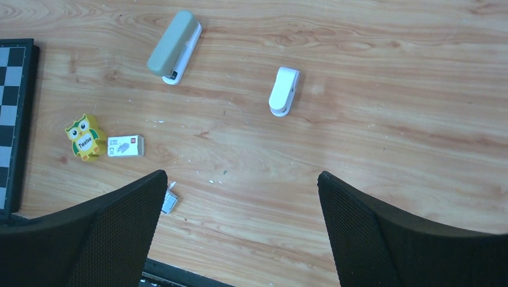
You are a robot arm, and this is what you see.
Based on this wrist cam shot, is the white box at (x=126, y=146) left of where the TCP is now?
yes

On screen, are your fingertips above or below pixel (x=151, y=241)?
above

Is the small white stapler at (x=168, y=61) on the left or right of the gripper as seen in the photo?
left

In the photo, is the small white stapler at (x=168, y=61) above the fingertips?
yes

